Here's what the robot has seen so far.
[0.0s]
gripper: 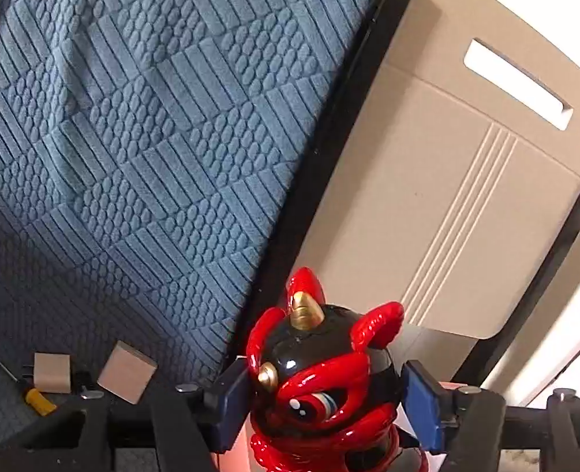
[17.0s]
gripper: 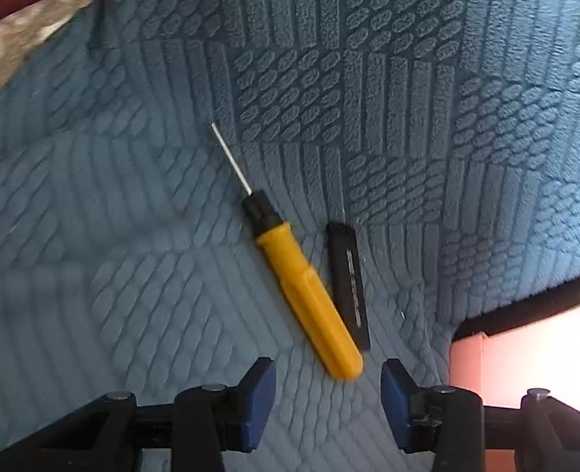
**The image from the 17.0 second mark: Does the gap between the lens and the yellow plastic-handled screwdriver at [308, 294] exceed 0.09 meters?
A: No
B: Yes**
B

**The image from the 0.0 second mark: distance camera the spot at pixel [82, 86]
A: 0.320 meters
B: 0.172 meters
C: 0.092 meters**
A

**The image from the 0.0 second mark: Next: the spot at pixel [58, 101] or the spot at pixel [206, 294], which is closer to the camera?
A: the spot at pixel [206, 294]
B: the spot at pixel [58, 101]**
B

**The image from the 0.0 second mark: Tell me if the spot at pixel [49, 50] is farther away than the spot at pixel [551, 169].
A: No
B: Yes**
A

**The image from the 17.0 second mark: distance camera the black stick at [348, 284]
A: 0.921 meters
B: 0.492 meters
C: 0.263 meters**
C

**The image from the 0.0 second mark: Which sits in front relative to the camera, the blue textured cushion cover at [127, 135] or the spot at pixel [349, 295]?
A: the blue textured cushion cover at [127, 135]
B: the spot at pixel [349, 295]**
A

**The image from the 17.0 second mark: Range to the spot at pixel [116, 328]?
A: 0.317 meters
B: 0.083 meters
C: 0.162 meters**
C

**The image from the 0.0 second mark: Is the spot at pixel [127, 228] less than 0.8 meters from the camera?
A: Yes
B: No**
A

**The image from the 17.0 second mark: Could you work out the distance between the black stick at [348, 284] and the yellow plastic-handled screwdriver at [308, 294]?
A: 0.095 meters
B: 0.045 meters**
B

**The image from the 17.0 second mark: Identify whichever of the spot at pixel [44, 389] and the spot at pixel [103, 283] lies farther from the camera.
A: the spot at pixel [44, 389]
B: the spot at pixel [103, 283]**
B

